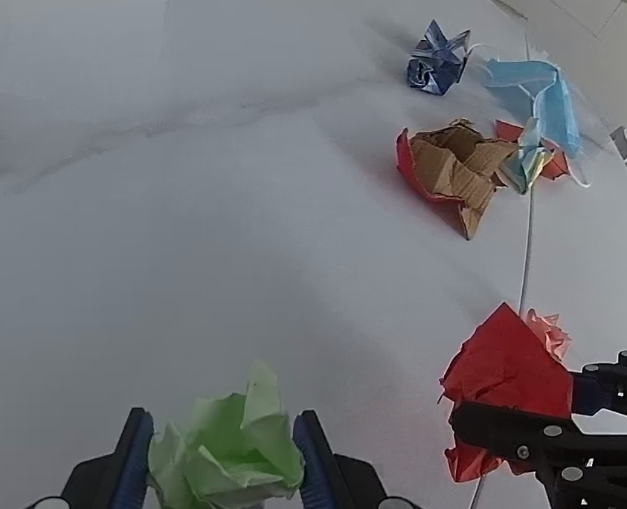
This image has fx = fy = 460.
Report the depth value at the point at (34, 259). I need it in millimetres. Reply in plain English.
It's about 202 mm away.

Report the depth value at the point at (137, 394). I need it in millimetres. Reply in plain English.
It's about 187 mm away.

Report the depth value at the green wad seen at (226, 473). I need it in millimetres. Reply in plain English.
It's about 95 mm away.

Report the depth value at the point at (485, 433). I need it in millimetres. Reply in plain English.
It's about 162 mm away.

